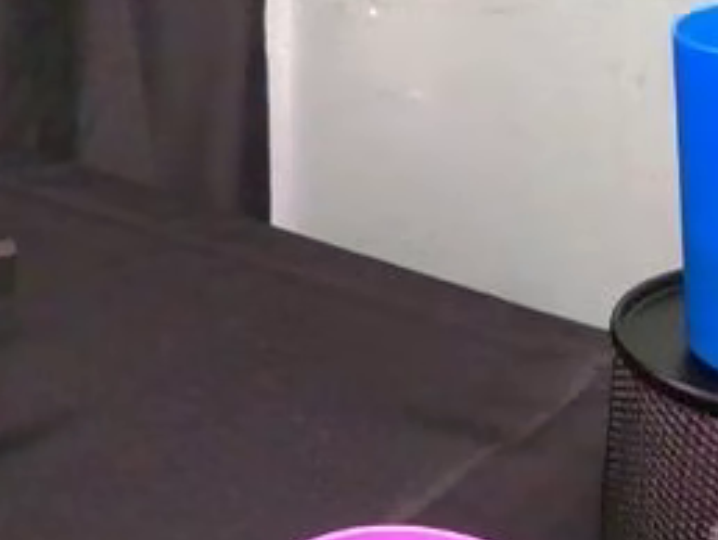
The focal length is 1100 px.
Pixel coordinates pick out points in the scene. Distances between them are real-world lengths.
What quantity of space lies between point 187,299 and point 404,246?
0.46m

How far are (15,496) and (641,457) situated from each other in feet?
0.75

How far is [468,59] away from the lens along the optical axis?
35.13 inches

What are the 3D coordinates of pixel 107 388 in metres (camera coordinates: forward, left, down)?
(0.476, 0.110, 0.052)

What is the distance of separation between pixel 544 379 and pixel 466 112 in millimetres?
466

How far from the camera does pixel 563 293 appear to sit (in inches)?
35.45

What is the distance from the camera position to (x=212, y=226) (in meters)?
0.67

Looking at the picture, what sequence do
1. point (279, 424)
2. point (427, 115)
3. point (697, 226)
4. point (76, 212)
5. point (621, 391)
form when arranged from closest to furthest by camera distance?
point (697, 226) → point (621, 391) → point (279, 424) → point (76, 212) → point (427, 115)

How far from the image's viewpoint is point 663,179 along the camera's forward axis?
2.660 ft

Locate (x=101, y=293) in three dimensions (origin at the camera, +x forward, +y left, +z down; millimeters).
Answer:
(572, 135, 13)

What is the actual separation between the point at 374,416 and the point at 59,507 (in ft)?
0.43

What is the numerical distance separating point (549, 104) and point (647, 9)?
0.352 ft

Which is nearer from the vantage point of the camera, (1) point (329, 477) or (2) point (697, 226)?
(2) point (697, 226)

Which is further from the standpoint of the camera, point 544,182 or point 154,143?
point 154,143

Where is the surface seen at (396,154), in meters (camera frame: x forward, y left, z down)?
(0.972, -0.033, -0.101)

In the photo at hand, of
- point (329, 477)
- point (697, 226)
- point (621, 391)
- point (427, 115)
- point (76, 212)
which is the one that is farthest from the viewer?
point (427, 115)

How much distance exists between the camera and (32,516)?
0.39 m

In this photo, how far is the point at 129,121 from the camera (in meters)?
0.96

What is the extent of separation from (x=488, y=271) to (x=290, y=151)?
0.24m

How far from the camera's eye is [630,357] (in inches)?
11.30

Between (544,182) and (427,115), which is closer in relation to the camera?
(544,182)

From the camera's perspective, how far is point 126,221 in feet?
2.21

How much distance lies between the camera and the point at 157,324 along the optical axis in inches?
21.04
